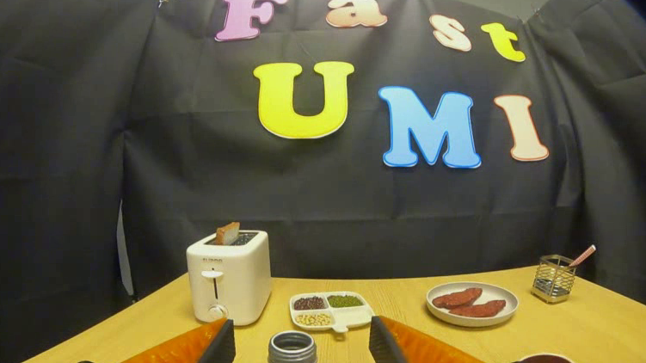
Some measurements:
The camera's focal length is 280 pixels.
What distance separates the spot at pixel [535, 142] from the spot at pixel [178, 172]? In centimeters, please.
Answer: 121.4cm.
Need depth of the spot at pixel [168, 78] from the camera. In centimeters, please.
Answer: 77.7cm.
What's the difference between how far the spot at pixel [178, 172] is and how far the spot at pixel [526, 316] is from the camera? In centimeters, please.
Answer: 39.4cm.
